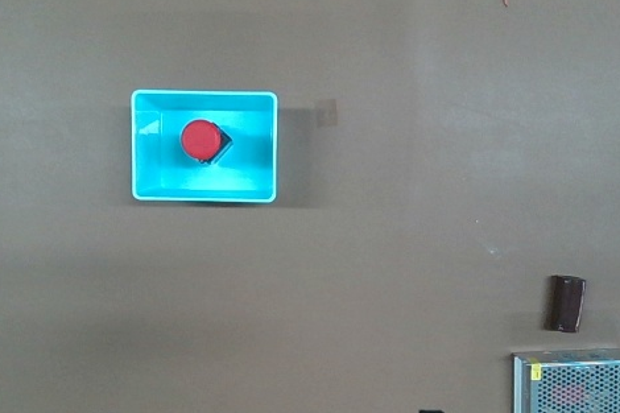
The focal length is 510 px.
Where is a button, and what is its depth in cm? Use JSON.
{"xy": [199, 140], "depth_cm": 49.2}
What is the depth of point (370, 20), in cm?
55.7
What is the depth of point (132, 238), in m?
0.583
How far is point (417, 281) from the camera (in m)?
0.586
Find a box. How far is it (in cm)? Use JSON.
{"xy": [252, 161], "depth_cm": 57.2}
